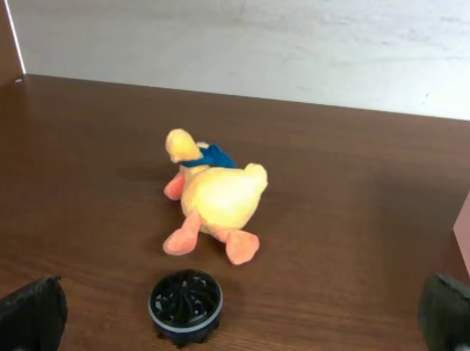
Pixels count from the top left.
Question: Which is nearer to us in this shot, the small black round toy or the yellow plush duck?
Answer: From the camera's viewpoint, the closer of the small black round toy and the yellow plush duck is the small black round toy.

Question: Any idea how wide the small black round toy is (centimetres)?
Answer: The breadth of the small black round toy is about 4.9 cm.

